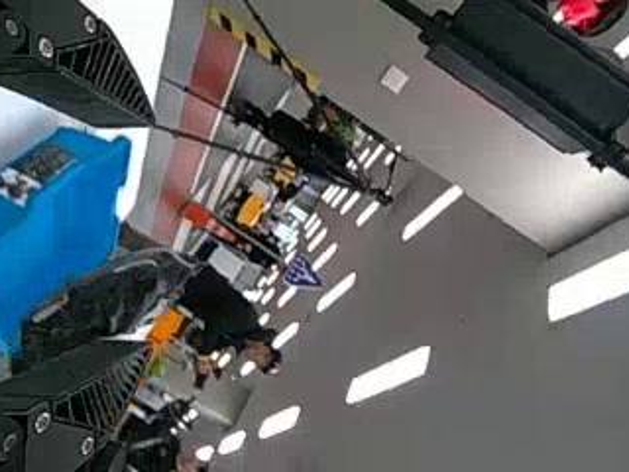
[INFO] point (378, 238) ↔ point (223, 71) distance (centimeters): 399.1
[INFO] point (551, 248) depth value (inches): 111.1
